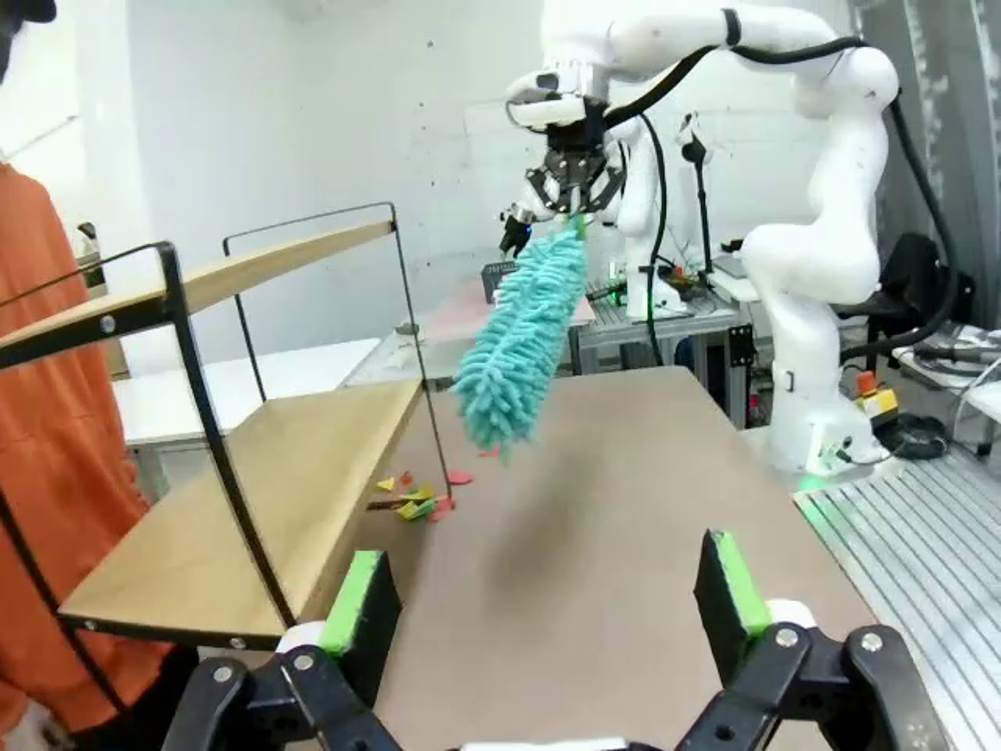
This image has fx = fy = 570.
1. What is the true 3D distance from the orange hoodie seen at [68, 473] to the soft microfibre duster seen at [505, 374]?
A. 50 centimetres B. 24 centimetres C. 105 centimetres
A
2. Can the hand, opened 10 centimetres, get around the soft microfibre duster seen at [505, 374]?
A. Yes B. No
A
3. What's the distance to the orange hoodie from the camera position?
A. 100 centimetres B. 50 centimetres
B
